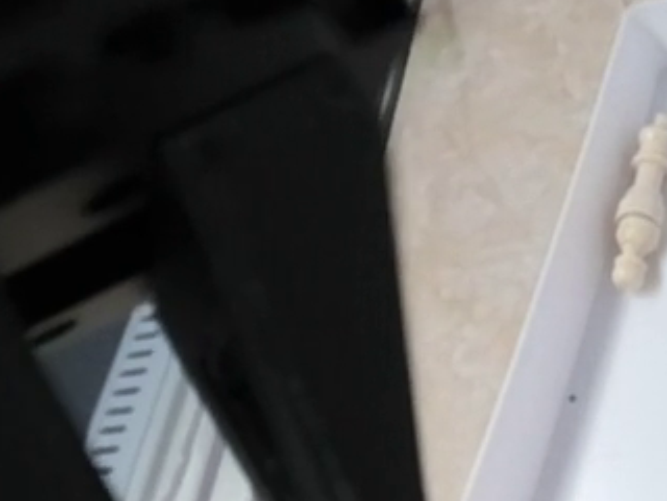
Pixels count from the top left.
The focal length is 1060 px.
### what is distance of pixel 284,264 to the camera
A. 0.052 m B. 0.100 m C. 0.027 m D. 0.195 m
B.

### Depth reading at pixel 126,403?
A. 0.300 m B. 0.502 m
B.

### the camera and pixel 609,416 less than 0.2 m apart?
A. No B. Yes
A.

